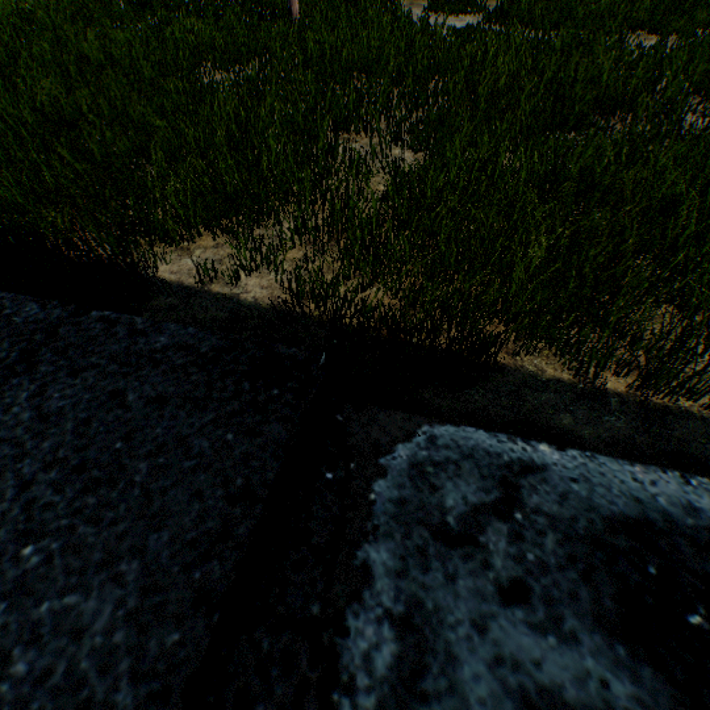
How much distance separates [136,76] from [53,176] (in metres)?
3.98

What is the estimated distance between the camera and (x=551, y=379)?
3.33 m

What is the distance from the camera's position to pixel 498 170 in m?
4.69

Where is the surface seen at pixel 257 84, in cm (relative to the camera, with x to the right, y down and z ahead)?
(-166, -461, 713)

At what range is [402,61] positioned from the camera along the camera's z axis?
7272mm

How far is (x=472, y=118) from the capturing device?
6.18 metres

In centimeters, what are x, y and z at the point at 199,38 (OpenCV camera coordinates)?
(-338, -687, 907)

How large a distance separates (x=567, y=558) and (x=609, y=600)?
23 cm

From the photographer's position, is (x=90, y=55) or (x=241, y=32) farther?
(x=241, y=32)

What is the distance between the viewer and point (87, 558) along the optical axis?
190 centimetres

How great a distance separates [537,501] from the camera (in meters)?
2.42

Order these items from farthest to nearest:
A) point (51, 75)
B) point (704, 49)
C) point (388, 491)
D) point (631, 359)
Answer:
point (704, 49), point (51, 75), point (631, 359), point (388, 491)

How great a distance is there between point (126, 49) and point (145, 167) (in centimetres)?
418

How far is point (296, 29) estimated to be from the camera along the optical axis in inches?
337

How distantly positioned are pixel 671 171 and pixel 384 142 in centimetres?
328

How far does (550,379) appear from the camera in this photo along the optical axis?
3.33 m

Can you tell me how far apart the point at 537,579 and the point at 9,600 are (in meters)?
2.39

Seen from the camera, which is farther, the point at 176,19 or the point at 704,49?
the point at 176,19

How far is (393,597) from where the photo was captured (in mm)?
1980

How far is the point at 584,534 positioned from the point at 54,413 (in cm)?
302

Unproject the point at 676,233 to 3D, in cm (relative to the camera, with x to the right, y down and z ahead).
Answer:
(310, -118, 408)

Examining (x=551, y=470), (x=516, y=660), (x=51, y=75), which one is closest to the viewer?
(x=516, y=660)

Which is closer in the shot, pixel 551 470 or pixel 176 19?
pixel 551 470
